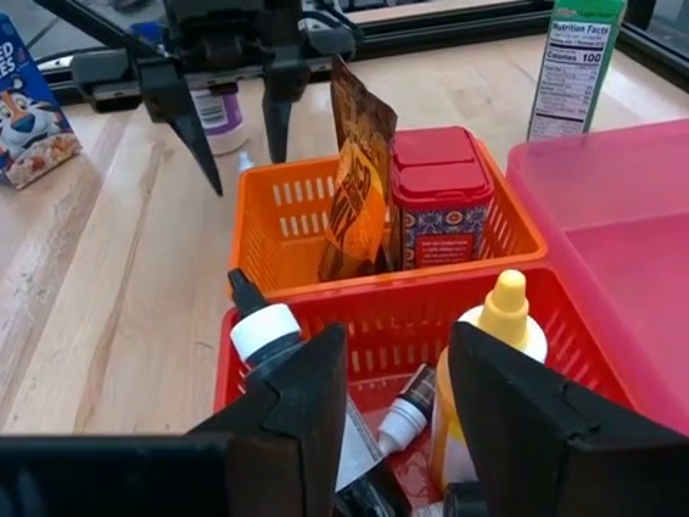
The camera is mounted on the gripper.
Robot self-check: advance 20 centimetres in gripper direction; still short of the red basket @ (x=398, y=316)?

nope

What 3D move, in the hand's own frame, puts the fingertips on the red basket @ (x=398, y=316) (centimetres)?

right: 1.0 centimetres / down: 4.3 centimetres / forward: 9.6 centimetres

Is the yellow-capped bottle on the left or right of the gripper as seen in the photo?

right

